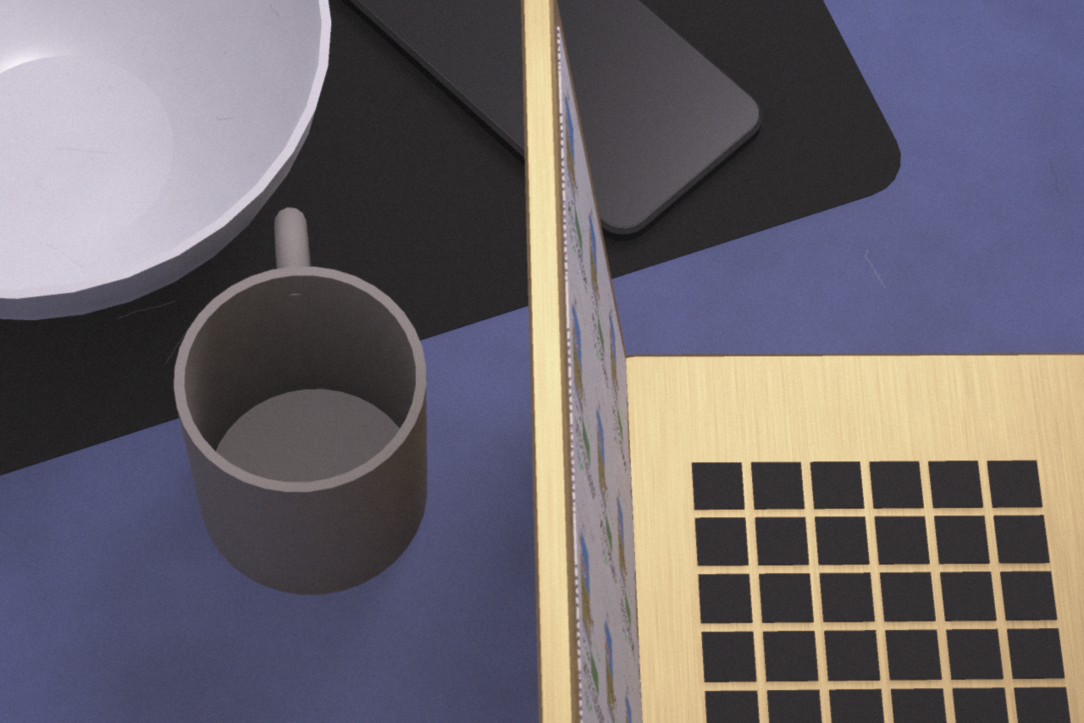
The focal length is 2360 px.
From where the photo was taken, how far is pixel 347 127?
81.6cm

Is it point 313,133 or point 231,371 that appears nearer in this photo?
point 231,371

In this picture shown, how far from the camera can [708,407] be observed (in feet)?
2.494

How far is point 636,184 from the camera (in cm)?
80.0

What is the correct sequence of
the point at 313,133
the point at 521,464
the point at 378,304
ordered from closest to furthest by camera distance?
the point at 378,304, the point at 521,464, the point at 313,133

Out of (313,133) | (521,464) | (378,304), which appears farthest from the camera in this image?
(313,133)

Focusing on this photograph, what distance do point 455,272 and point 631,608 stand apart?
0.503ft

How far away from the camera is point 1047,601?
734 millimetres

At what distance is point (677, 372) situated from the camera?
76.5 centimetres

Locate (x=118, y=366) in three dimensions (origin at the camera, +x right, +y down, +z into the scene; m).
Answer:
(-0.139, 0.002, 0.771)

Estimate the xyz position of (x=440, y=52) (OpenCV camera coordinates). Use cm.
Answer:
(-3.5, -10.8, 82.1)

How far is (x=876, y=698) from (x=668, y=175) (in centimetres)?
19.6

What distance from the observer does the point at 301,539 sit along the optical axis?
69.8 cm

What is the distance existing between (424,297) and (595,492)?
0.211 m

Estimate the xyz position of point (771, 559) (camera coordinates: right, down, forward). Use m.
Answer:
(0.072, 0.062, 0.736)

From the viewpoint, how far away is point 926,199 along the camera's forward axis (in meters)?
0.812

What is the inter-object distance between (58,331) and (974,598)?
0.308 metres

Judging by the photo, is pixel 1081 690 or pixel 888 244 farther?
pixel 888 244

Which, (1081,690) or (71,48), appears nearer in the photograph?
(1081,690)

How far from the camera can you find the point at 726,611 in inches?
28.66

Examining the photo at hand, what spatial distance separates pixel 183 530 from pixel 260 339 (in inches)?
2.74

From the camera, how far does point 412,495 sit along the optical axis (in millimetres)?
717

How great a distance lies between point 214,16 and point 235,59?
1.8 centimetres
